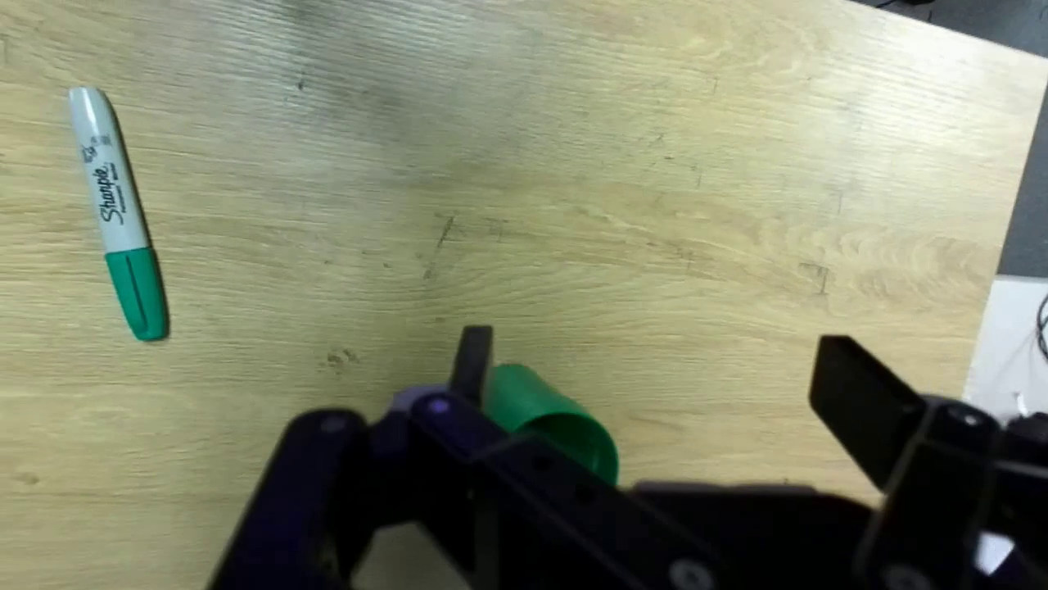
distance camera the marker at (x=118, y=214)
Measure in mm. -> 325mm.
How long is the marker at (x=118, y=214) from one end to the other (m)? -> 0.140m.
